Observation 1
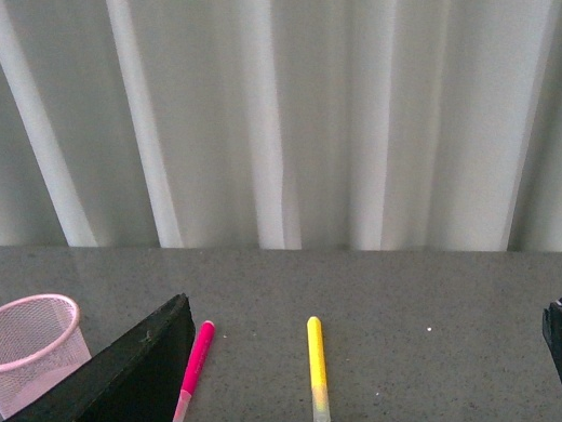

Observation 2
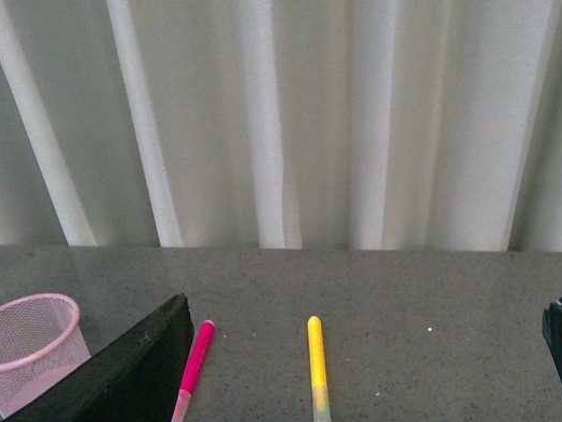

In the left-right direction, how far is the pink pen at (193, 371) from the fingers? 14.4 cm left
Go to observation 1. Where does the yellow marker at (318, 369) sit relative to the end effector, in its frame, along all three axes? 1.7 cm left, 28.5 cm down, 22.2 cm forward
